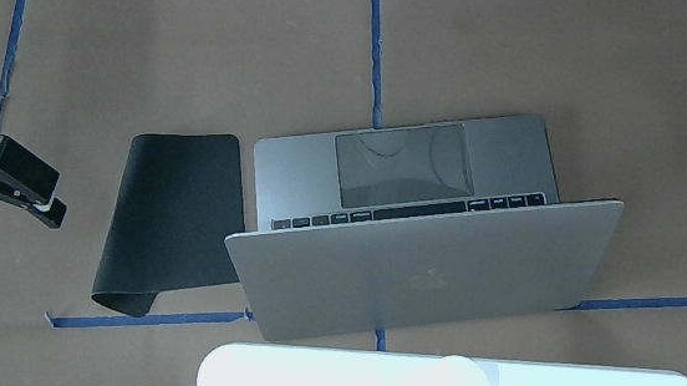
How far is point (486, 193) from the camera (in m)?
0.882
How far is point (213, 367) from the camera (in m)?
0.462
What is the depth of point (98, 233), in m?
0.854
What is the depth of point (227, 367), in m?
0.463
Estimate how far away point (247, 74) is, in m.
0.940
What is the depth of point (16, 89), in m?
0.918
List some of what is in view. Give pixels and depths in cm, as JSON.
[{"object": "grey laptop", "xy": [361, 232], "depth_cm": 64.8}]
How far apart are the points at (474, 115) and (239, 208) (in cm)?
26.7
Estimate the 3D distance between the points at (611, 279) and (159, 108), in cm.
50.7
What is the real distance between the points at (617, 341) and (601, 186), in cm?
16.7
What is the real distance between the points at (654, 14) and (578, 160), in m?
0.219
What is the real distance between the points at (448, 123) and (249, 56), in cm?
23.7
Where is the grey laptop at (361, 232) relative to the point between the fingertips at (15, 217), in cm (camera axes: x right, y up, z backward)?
29.8, -1.1, 7.5
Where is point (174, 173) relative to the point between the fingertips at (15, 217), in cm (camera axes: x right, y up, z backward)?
8.5, 4.3, -15.9
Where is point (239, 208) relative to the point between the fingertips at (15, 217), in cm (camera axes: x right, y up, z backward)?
15.3, 0.7, -15.1
